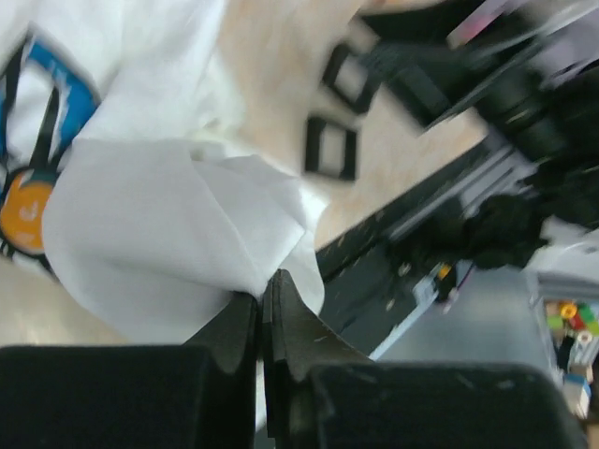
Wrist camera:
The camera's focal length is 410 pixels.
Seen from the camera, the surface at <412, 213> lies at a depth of 59cm.
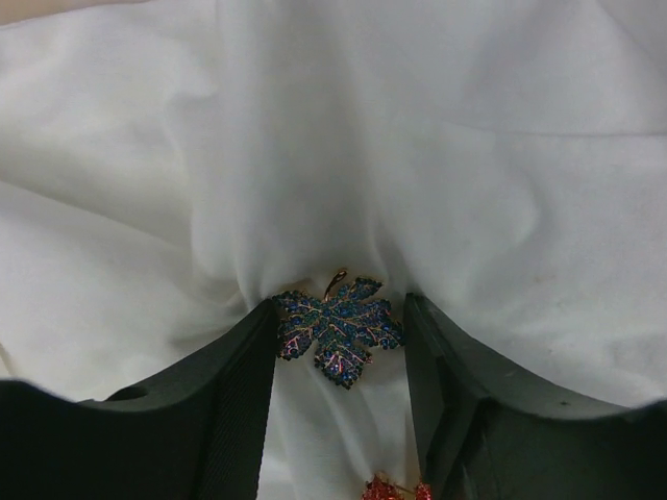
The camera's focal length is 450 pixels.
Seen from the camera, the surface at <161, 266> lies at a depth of 14cm.
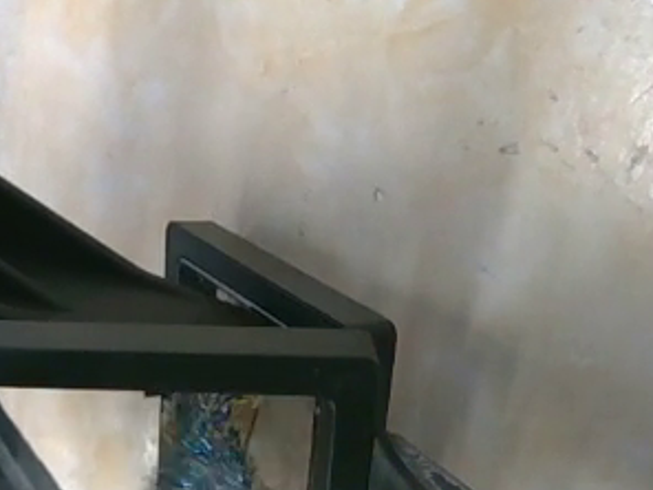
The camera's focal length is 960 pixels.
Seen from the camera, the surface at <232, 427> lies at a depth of 16cm.
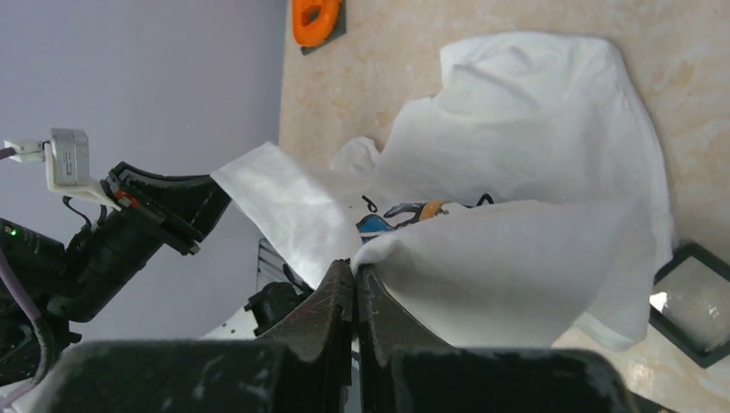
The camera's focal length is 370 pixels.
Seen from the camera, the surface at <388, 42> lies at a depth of 55cm.
